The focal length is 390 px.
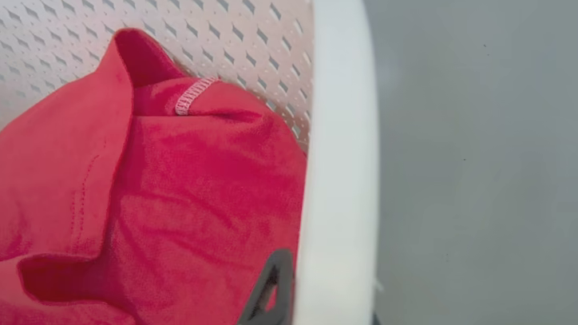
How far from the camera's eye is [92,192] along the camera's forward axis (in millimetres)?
162

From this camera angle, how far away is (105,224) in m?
0.157

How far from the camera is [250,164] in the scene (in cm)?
17.2

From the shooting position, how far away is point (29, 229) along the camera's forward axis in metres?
0.158

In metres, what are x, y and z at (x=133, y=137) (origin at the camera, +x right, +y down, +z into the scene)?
(-0.067, -0.010, 0.175)

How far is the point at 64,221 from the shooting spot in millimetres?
157

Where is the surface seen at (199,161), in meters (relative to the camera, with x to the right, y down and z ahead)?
(-0.038, 0.000, 0.171)

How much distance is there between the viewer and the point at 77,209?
159mm

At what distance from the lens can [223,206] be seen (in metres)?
0.168

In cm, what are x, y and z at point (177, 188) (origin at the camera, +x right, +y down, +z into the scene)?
(-4.7, 1.1, 16.8)

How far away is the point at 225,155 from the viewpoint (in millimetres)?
172

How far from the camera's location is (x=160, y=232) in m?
0.162

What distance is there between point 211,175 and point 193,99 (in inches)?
1.53
